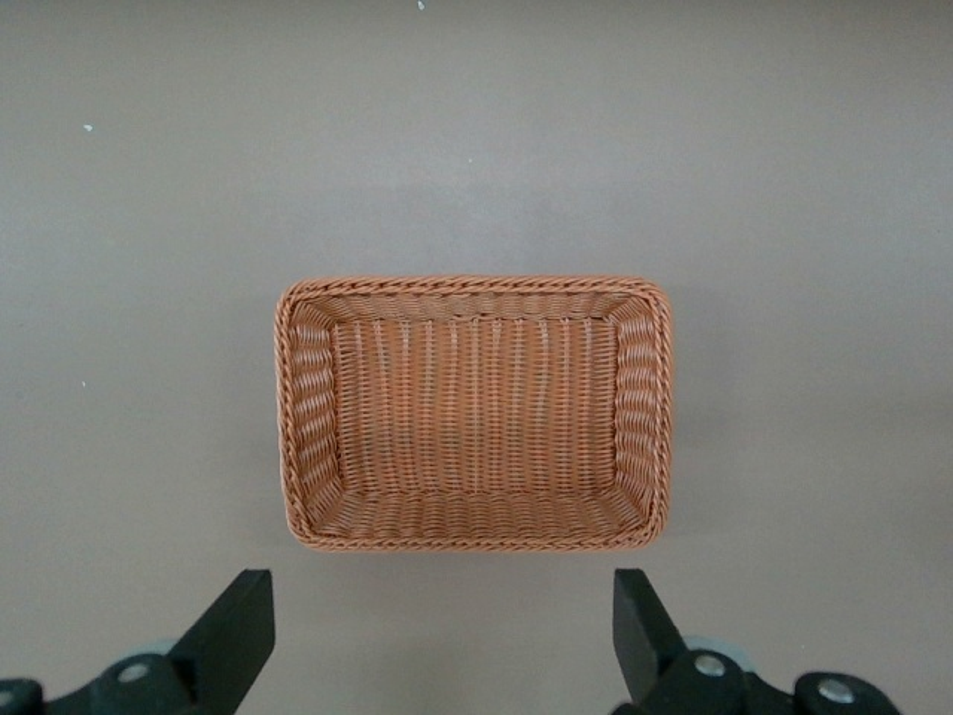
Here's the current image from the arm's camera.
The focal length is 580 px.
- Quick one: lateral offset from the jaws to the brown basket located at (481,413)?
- Right 1.0 cm.
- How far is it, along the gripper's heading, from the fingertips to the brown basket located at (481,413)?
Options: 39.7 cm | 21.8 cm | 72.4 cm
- 39.7 cm
